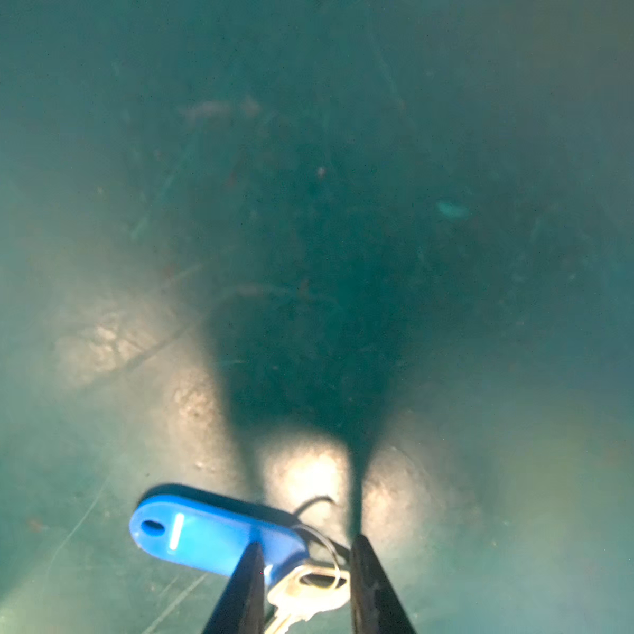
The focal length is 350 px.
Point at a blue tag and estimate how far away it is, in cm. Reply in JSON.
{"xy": [188, 531], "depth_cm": 9.6}
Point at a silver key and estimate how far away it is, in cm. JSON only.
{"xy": [297, 597], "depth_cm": 10.2}
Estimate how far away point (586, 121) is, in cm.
6.2
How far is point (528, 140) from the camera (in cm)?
6.3
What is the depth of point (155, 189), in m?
0.07
